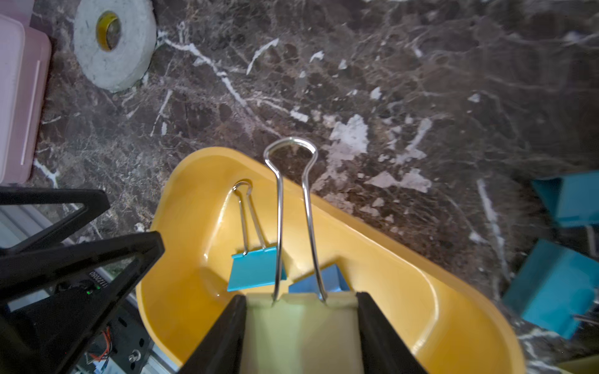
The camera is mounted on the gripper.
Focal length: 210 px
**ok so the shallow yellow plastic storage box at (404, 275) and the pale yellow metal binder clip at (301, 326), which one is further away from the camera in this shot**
The shallow yellow plastic storage box.

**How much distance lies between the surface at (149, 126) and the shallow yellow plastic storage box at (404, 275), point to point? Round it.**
0.30 meters.

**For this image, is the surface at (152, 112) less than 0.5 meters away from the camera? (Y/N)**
Y.

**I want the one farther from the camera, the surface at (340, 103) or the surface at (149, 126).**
The surface at (149, 126).

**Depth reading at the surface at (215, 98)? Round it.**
0.22 meters.

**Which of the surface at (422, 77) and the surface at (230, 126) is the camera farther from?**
The surface at (230, 126).

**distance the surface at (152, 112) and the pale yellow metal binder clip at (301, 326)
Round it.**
0.27 meters.

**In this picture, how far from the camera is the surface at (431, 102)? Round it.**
0.17 meters.

